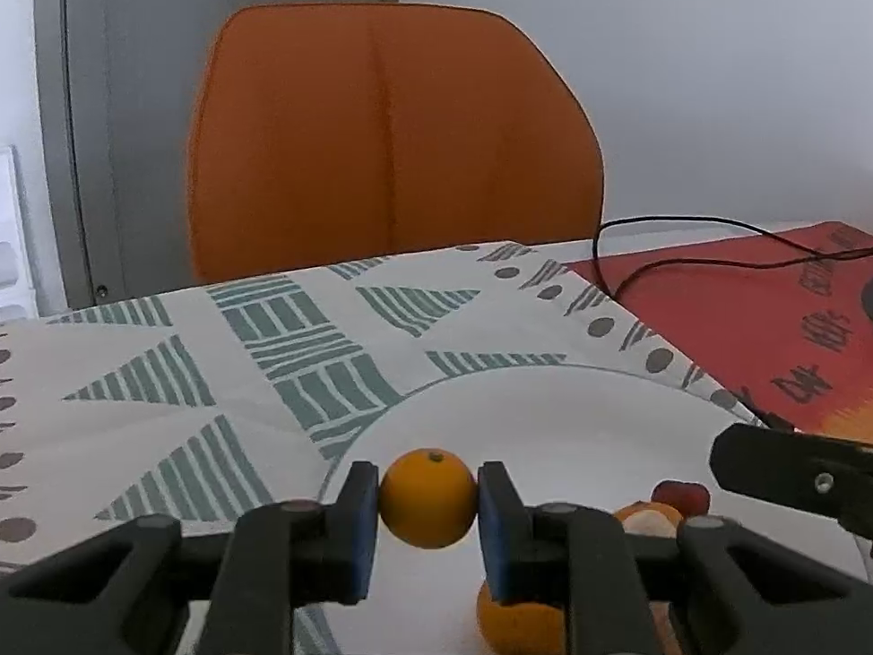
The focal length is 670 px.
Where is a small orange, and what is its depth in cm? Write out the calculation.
Pixel: (430, 491)
Edge pixels: (427, 448), (427, 548)
Span in the image = 548 − 448 = 100 px
Actual span ≈ 2.2 cm
Distance from the camera = focal length × actual span / span in the image = 670 × 2.2 / 100 = 14.7 cm
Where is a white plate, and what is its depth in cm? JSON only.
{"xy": [574, 435], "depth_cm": 29.0}
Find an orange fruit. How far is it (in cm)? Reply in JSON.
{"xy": [525, 629], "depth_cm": 19.0}
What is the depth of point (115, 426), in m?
0.29
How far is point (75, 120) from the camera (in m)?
1.30
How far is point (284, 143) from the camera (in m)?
0.61
